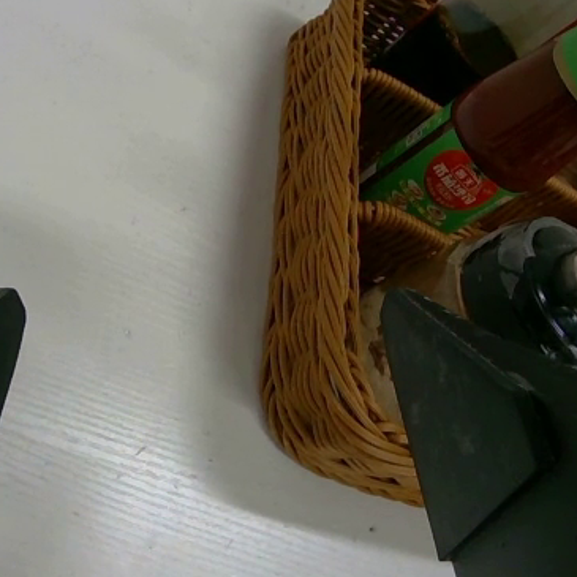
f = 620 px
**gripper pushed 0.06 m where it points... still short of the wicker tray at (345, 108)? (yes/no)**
Yes

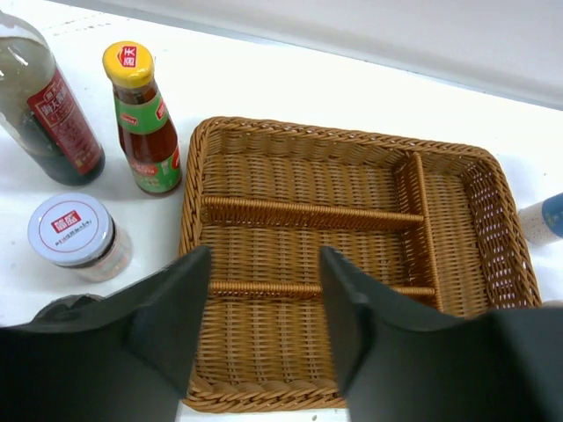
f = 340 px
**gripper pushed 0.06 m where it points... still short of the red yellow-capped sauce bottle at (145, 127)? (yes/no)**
Yes

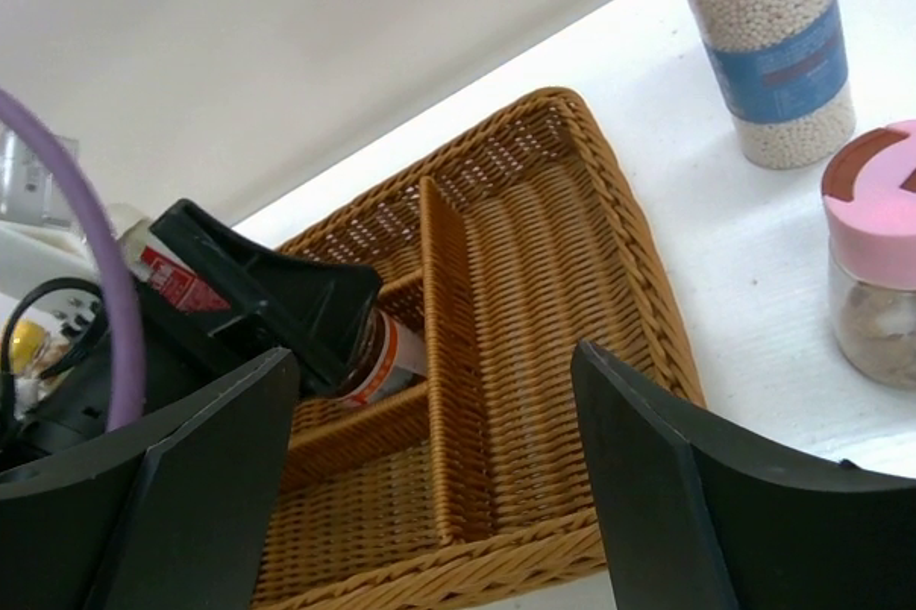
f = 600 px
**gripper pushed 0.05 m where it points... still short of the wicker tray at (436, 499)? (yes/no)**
No

